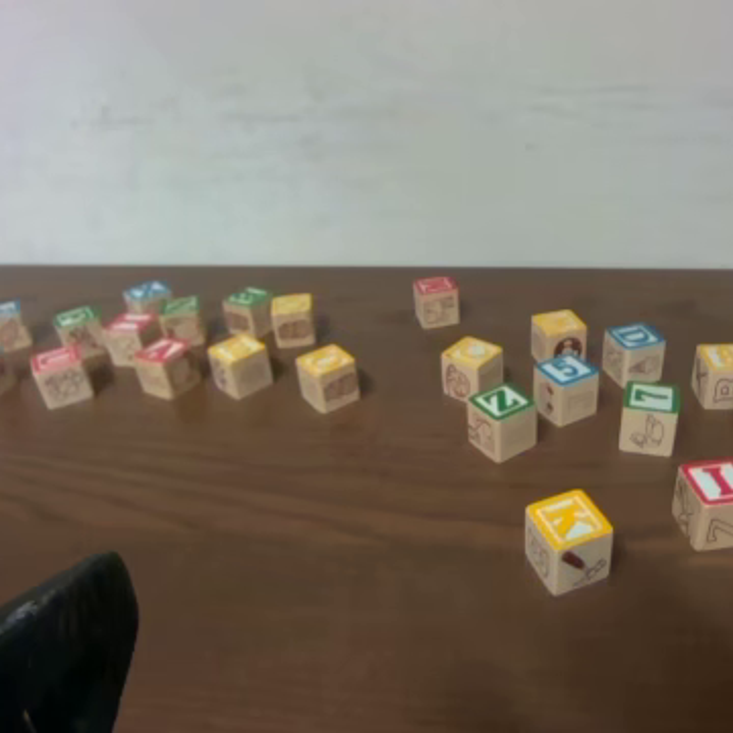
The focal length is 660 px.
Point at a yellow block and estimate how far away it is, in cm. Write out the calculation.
Pixel: (571, 520)
Endpoints: (540, 529), (598, 509)
Size in pixels = √((598 − 540)² + (529 − 509)²) = 61 px
True size ≈ 2.9 cm
Depth = focal length × true size ÷ size in pixels = 660 × 2.9 ÷ 61 = 31.4 cm
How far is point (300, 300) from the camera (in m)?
0.509
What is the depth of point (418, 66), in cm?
54.7
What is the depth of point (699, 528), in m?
0.314
